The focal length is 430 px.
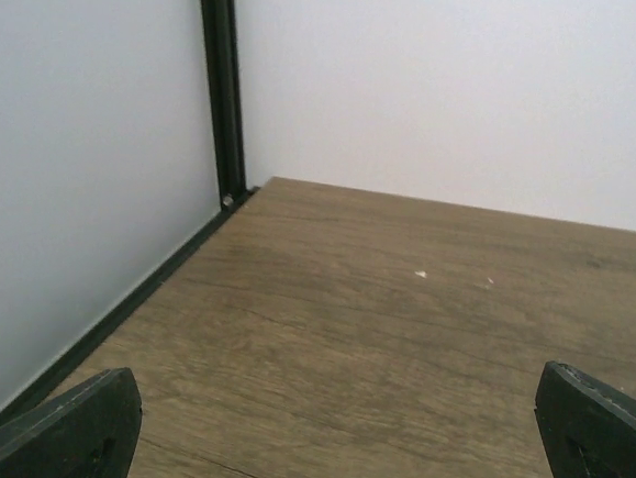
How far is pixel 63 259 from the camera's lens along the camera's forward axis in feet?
1.151

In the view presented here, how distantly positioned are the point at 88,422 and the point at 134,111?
1.233 feet

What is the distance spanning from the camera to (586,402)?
2.95 inches

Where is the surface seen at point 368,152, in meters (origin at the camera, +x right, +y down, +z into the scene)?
(0.062, -0.106, 0.526)

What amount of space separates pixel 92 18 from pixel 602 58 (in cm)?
46.1

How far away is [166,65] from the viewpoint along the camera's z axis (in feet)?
1.411

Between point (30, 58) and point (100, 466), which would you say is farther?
point (30, 58)

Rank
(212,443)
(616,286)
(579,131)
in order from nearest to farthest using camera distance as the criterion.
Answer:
(212,443), (616,286), (579,131)

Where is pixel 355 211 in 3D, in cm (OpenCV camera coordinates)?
(4.4, -3.2, 49.9)

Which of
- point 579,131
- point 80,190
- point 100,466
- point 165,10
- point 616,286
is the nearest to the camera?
point 100,466

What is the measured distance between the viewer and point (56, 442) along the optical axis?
0.071 m

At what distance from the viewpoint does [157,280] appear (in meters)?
0.386

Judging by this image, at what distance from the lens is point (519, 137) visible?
46.6 centimetres

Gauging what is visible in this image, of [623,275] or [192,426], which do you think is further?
[623,275]

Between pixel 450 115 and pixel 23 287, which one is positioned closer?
pixel 23 287

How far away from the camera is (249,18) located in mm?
490

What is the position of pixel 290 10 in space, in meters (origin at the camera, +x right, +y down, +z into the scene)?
(-0.030, -0.253, 0.473)

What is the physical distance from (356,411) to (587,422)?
20.8cm

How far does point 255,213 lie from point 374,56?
21.8 cm

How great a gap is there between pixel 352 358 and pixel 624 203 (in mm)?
378

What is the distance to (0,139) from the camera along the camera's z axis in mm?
285

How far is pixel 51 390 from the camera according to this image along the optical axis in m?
0.289

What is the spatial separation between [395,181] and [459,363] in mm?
281
